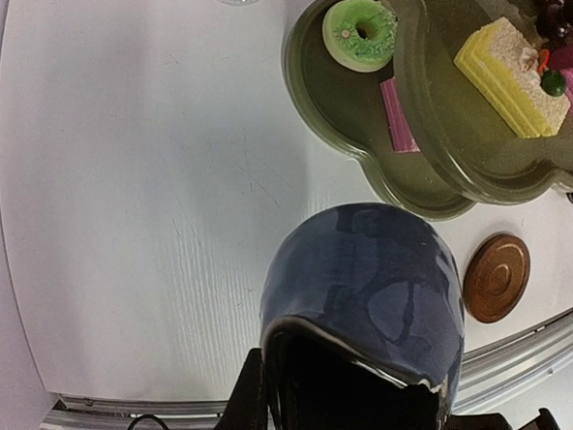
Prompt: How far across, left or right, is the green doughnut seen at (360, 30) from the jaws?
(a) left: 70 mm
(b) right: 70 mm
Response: b

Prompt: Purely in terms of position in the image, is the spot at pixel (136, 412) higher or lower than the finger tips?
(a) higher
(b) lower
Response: b

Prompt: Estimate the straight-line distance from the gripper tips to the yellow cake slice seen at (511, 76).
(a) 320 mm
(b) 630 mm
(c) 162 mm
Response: c

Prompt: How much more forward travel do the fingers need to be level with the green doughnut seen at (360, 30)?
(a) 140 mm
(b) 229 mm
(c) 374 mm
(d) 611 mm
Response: b

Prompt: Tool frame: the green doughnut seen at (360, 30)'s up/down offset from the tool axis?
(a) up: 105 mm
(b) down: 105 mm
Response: a

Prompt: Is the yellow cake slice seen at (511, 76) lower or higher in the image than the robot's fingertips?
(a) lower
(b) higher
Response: b

